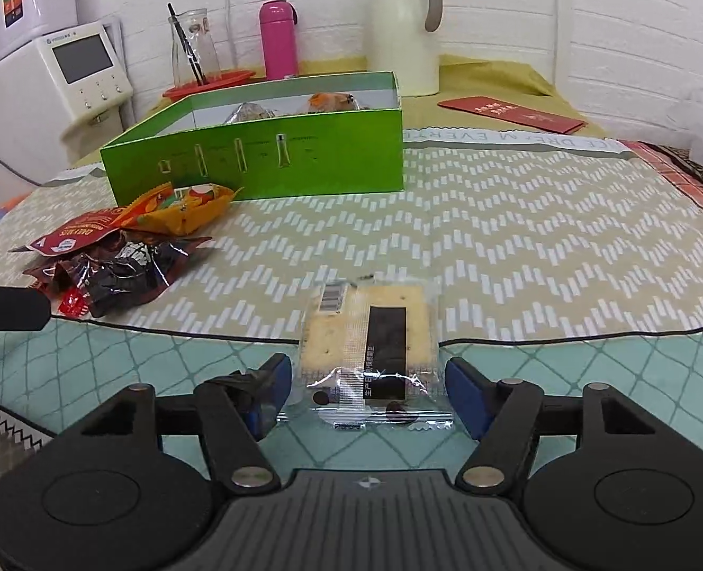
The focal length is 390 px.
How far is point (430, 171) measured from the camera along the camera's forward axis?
13.53 inches

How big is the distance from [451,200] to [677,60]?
2.688ft

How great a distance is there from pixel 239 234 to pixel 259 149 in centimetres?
7.2

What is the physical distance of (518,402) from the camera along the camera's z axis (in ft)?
0.269

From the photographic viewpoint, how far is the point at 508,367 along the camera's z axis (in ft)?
0.553

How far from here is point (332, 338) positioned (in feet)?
0.489

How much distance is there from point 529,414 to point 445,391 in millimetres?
58

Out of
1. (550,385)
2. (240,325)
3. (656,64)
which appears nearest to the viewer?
(550,385)

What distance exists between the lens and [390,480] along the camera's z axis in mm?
58

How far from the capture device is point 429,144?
1.321 feet

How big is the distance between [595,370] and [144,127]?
46.0cm

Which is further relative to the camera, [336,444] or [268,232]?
[268,232]

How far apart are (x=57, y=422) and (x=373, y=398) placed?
169 millimetres

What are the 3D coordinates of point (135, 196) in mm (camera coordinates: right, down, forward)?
(-209, -83, 333)

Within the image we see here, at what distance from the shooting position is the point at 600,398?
0.077 m

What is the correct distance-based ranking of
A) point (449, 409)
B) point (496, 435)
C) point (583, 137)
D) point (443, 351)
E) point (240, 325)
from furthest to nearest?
point (583, 137)
point (240, 325)
point (443, 351)
point (449, 409)
point (496, 435)

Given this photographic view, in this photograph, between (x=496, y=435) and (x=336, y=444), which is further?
(x=336, y=444)

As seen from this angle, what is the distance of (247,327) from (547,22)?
797 millimetres

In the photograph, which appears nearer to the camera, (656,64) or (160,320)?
(160,320)

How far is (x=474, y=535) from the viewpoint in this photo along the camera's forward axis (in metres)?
0.044

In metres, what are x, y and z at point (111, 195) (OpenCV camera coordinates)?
(-0.283, -0.102, 0.393)

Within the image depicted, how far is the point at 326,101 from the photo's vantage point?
12.83 inches

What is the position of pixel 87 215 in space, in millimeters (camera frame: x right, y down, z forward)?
(-250, -62, 308)
